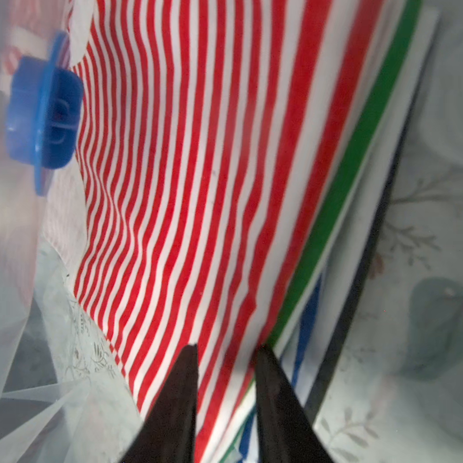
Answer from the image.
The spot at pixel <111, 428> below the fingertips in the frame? Yes.
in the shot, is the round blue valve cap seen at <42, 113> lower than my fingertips No.
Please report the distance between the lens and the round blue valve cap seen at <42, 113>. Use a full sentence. The round blue valve cap seen at <42, 113> lies at roughly 90 mm from the camera.
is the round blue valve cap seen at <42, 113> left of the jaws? Yes
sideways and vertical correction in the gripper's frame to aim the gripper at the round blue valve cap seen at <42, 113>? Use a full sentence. To line the gripper up with the round blue valve cap seen at <42, 113> in its own frame, it should move 57 mm left and 68 mm up.
